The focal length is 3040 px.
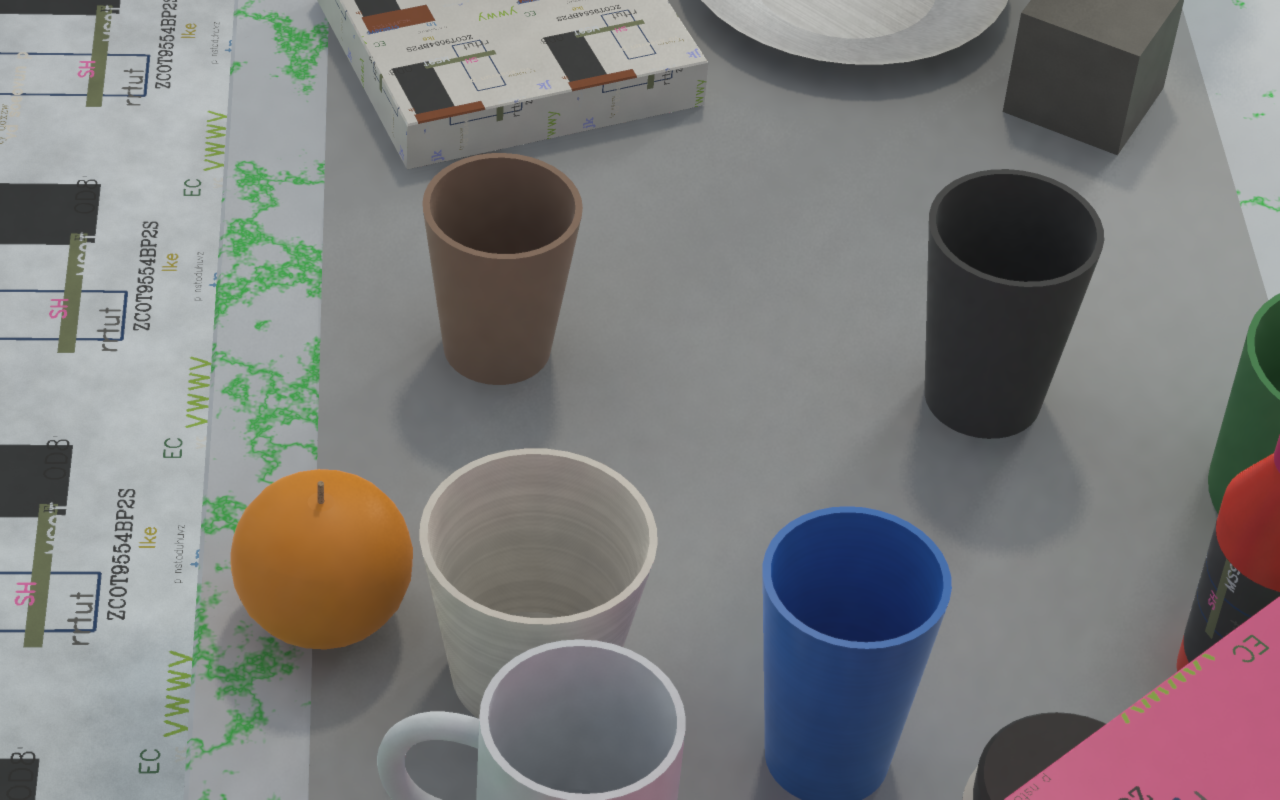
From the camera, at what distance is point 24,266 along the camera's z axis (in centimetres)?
228.1

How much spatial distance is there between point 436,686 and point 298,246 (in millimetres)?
260

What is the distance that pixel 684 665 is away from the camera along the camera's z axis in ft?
3.912

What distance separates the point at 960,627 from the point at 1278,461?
161 mm

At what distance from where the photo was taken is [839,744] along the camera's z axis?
1115 millimetres

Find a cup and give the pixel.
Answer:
(840, 683)

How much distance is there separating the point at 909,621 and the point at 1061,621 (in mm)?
116

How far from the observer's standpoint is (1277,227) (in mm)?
1401

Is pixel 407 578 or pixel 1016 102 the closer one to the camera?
pixel 407 578

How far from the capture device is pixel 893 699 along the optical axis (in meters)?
1.100

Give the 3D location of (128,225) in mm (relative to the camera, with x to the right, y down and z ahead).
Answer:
(-391, -133, 2320)

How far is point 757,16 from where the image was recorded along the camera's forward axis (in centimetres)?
147.0

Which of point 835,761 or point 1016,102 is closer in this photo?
point 835,761

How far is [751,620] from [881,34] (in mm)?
383

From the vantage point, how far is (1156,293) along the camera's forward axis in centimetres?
136.3

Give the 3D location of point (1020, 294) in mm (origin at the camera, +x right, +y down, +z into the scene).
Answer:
(153, -42, 1218)

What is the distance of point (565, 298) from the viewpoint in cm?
133.7

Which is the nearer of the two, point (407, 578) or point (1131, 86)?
point (407, 578)
